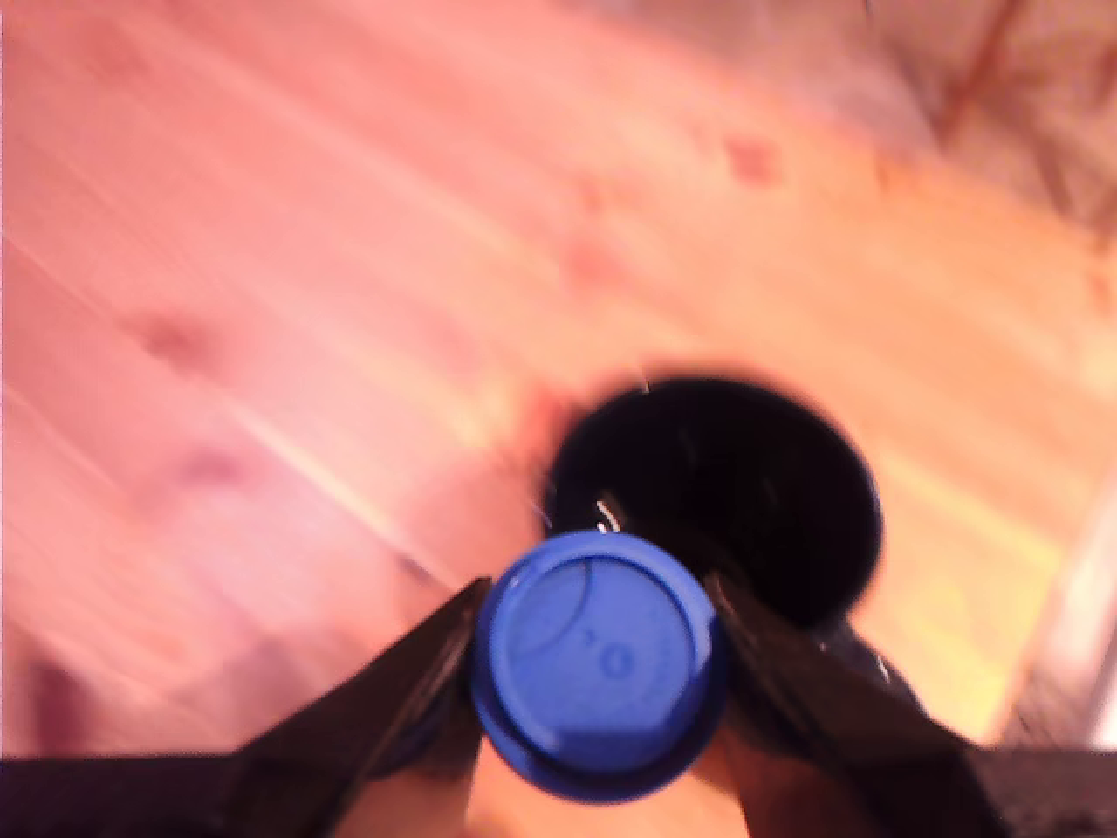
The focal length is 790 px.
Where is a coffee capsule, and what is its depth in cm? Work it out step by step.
Pixel: (599, 664)
Opposite edges: (575, 798), (622, 535)
Size in the image = sqrt((622 - 575)**2 + (798 - 535)**2) = 267 px
Actual size ~ 3.5 cm
Distance from the camera = focal length * actual size / size in the image = 790 * 3.5 / 267 = 10.4 cm
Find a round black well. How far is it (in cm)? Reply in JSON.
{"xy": [718, 498], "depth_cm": 24.3}
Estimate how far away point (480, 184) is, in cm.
36.8
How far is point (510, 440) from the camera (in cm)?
29.6
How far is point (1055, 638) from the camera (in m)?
0.264
